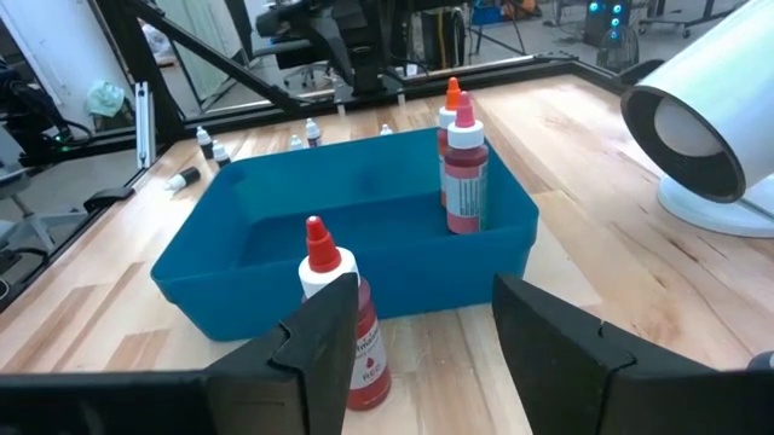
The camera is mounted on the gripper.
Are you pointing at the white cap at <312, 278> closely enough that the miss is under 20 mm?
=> nope
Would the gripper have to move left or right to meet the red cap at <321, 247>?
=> left
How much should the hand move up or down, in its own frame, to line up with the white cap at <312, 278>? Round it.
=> down by 3 cm
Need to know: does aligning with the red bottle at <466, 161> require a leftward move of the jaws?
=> nope
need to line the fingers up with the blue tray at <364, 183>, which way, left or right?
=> left
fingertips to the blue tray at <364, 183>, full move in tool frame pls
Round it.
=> left by 3 cm, then down by 5 cm, then forward by 30 cm
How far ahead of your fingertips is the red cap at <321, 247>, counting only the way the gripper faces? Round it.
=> 6 cm
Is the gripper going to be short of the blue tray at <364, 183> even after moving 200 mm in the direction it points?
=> yep
